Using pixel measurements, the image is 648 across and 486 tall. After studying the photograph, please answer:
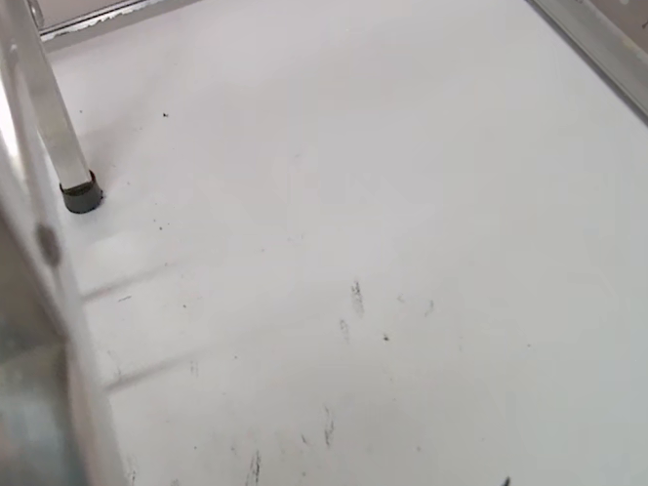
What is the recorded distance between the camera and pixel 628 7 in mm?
398

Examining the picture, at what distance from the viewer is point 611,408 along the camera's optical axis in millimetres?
223

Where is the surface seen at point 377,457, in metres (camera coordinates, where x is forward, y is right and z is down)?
(0.211, 0.016, 0.065)

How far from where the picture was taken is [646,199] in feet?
0.899

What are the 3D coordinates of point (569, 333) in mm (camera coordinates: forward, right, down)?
(239, 81, 31)

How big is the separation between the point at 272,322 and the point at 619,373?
0.379 feet

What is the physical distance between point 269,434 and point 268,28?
7.94 inches

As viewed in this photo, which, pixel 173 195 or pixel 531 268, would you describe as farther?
pixel 173 195

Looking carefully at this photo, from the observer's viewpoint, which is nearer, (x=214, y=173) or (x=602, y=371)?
(x=602, y=371)

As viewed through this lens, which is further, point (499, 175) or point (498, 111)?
point (498, 111)

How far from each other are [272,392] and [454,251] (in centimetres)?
8.7

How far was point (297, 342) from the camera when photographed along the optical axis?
9.25 inches

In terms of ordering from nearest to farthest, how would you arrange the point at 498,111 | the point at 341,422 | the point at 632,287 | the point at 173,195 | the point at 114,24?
the point at 341,422 → the point at 632,287 → the point at 173,195 → the point at 498,111 → the point at 114,24

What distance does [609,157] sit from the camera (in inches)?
11.28

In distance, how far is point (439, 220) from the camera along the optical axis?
0.880 feet

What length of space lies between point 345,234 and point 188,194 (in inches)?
2.70

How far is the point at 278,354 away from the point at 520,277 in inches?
3.62

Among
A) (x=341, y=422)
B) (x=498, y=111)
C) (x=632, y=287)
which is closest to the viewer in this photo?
(x=341, y=422)

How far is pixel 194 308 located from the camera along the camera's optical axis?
0.795 ft

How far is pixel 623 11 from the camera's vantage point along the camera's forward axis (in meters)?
0.402

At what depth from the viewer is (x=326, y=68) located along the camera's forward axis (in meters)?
0.321

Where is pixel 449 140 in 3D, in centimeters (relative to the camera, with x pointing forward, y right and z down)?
(29.3, 4.9, -3.8)

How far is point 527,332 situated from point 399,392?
0.050 meters
